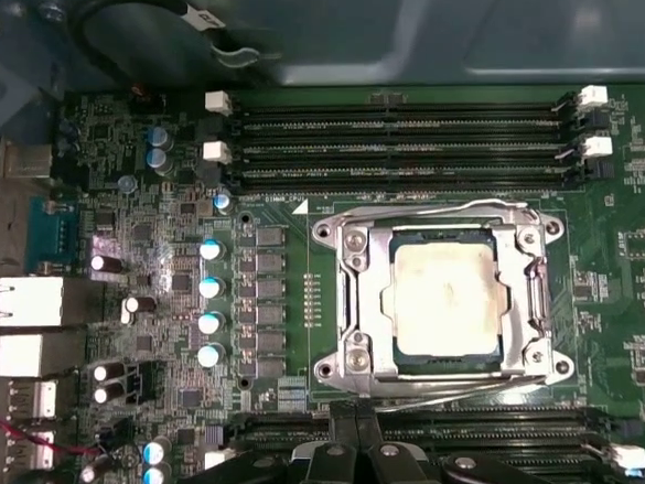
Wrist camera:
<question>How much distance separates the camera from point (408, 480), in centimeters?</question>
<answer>9.5 centimeters</answer>
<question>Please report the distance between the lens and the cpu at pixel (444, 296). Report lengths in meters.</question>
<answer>0.168 meters</answer>
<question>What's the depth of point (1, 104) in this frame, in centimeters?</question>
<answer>13.2 centimeters</answer>
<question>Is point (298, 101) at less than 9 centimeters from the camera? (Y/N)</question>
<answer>N</answer>
